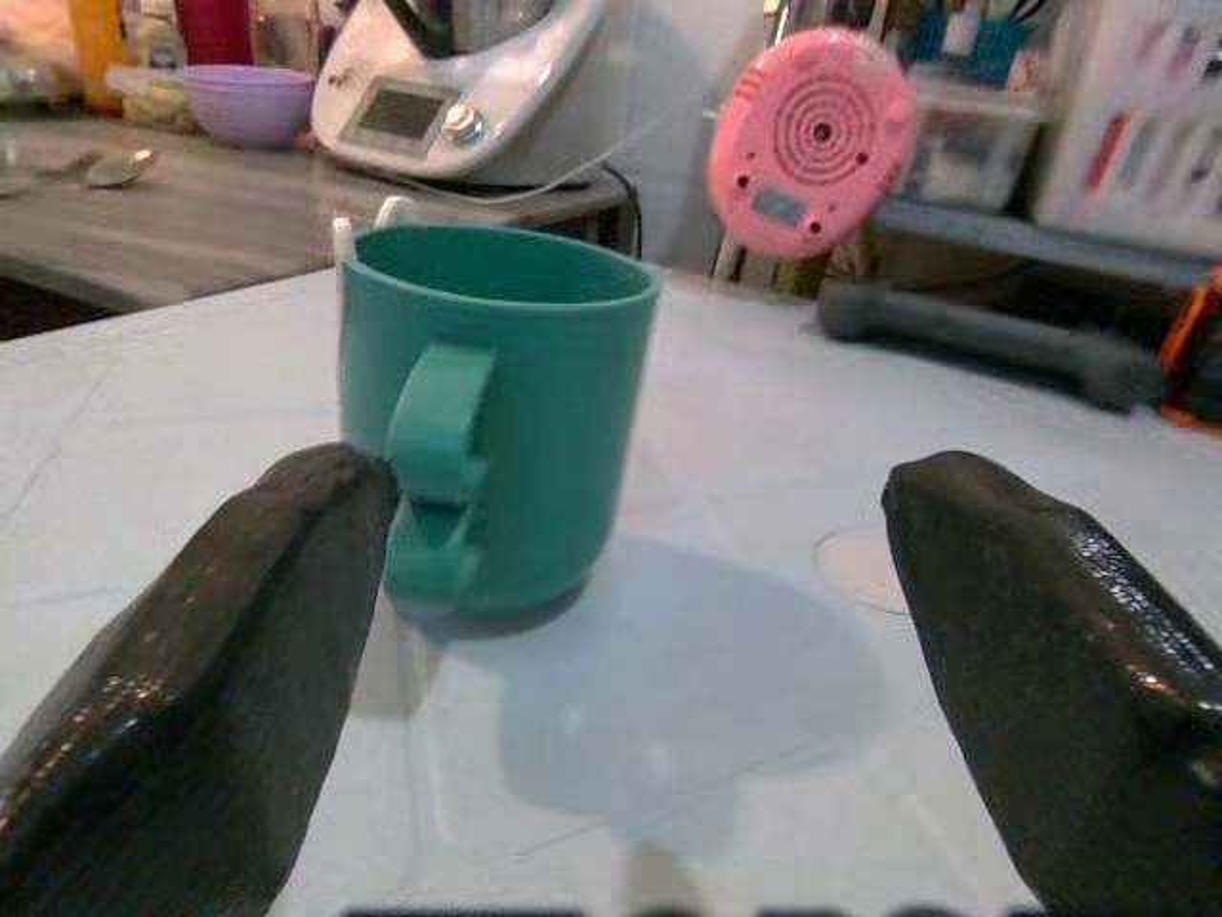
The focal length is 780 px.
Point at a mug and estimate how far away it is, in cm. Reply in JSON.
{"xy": [499, 409], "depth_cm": 17.0}
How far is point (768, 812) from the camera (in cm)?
17.4
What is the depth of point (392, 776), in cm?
16.8
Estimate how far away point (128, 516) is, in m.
0.238
